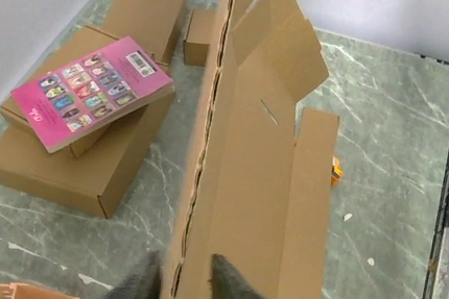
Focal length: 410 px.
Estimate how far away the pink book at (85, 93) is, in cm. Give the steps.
Actual size ~ 20.1 cm
Opposite edges: (28, 124), (153, 59)
Size in pixels = sqrt((153 - 28)**2 + (124 - 59)**2) = 141 px
Depth = focal length * actual size / size in pixels = 410 * 20.1 / 141 = 58.4 cm
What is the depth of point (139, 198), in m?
0.607
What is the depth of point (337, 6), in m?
0.762
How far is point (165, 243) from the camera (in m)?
0.571
